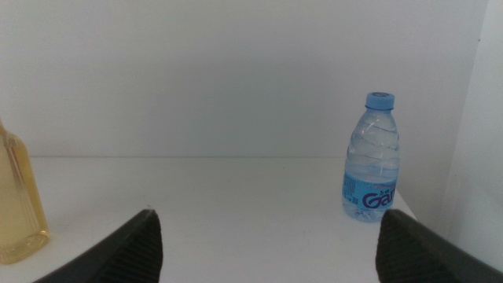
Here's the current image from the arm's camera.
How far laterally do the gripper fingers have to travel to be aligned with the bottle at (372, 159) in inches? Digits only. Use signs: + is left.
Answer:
-5.5
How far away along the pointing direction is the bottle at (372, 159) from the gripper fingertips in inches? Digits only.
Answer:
11.9
